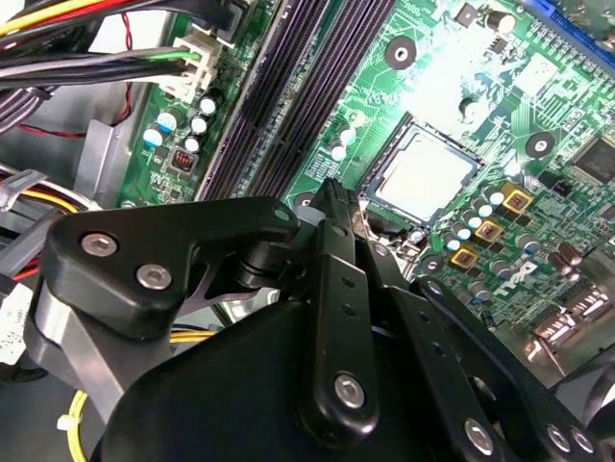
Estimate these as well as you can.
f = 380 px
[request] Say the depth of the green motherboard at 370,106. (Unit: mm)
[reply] Depth: 158 mm.
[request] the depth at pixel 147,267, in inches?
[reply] About 2.9 in.
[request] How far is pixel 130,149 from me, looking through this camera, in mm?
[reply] Estimated at 174 mm.
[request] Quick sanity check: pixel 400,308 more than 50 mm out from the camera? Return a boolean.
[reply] True
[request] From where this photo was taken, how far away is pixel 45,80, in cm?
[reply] That's 10.0 cm.
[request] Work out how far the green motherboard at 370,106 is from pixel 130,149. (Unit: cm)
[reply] Roughly 11.0 cm.
